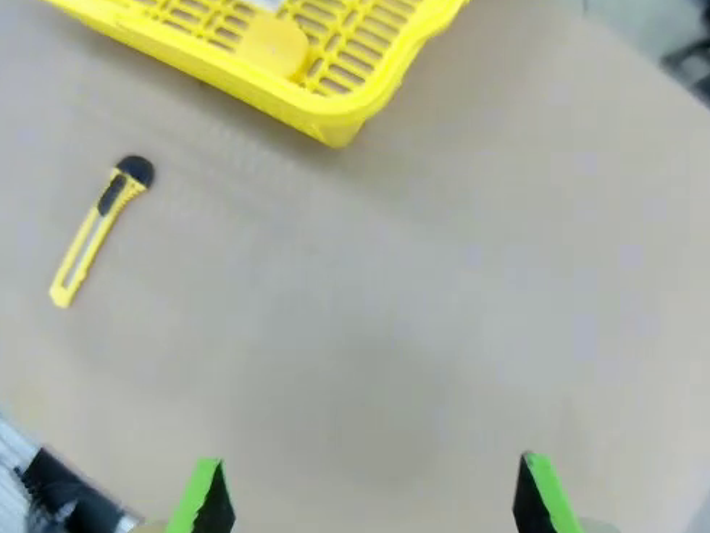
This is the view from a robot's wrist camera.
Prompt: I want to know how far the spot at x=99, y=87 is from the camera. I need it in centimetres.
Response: around 42.0 centimetres

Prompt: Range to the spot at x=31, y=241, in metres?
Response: around 0.414 metres

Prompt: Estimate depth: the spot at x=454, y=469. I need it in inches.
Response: around 15.6 inches

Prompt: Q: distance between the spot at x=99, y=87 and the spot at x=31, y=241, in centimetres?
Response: around 15.1 centimetres

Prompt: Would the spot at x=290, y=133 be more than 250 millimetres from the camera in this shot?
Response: yes

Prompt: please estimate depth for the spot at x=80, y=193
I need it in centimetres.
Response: around 41.5 centimetres

